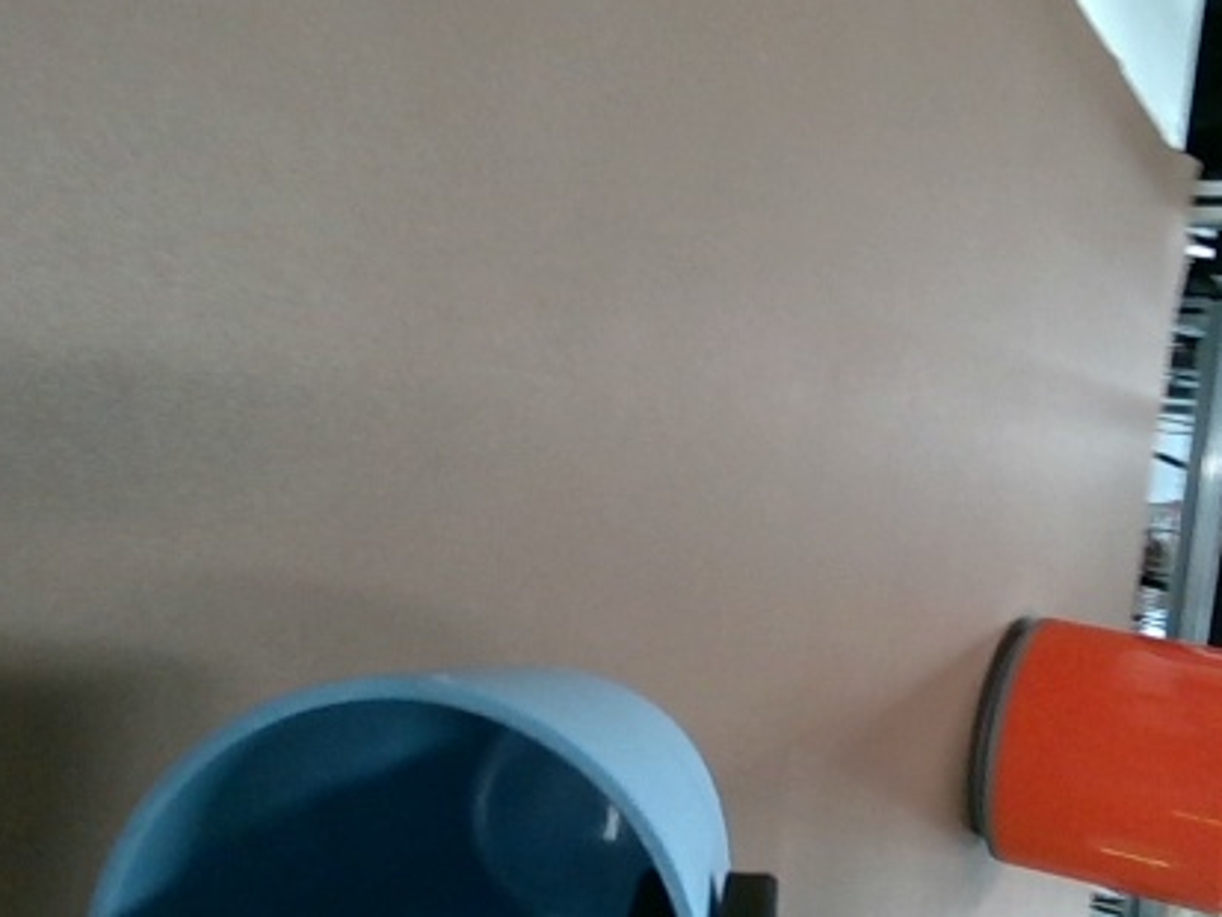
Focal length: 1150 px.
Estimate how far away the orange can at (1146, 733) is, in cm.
74.3
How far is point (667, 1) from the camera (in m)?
0.369
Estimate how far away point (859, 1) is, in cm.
48.3
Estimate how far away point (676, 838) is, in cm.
14.6
